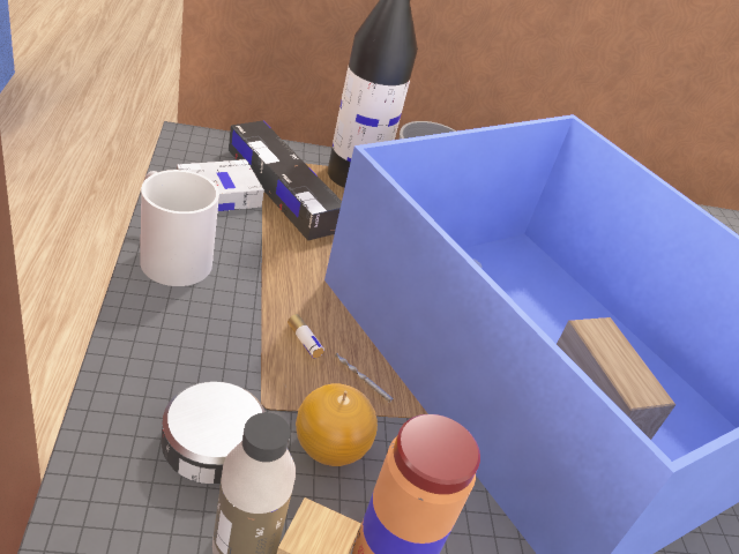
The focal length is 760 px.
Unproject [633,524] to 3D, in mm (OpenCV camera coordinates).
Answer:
(181, 170, 527)

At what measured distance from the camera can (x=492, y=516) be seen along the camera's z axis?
64.1 centimetres

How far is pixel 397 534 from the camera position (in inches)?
20.20

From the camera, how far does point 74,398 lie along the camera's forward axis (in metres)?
0.64

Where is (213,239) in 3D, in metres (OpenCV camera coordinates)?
(-0.160, -0.038, 0.772)

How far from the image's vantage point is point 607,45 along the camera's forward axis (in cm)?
120.8

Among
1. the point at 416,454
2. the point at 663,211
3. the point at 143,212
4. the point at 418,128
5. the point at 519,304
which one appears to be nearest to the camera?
the point at 416,454

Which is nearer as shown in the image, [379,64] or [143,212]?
[143,212]

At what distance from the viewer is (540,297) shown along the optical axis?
0.88m

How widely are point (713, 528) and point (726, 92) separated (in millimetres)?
842

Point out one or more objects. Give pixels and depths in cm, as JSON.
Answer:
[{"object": "mug", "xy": [178, 233], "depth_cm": 73.1}, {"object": "box", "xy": [286, 179], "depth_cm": 89.3}, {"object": "jar", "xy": [419, 488], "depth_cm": 48.5}, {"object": "can", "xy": [206, 428], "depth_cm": 60.5}]

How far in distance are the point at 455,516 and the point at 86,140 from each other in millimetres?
2336

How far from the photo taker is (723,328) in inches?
30.27

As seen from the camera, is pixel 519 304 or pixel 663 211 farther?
pixel 519 304

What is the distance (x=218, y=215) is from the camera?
0.88 m

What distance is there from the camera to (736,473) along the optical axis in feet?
2.00

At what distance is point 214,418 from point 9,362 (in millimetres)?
751

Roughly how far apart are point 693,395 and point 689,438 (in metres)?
0.07
